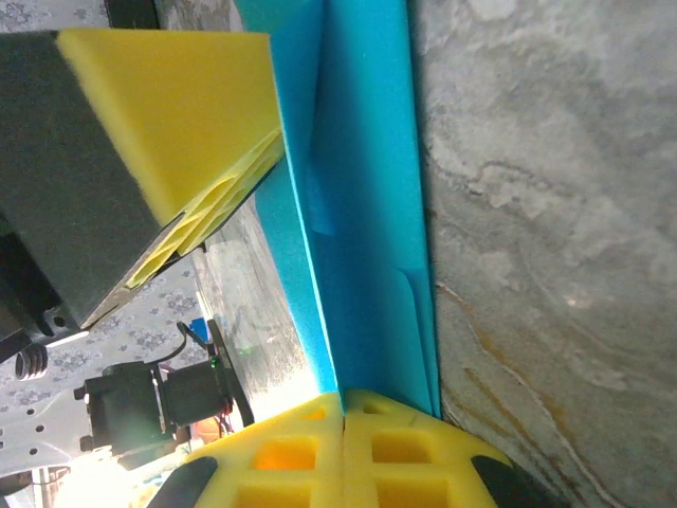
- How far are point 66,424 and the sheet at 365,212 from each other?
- About 17.1 inches.
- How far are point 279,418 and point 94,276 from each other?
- About 1.8 inches.
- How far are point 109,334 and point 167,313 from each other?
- About 3.9 inches.
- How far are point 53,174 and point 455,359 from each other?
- About 3.1 inches.
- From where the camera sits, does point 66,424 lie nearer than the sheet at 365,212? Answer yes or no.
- No.
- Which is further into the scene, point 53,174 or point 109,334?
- Point 109,334.
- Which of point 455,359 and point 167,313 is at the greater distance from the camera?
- Point 167,313.
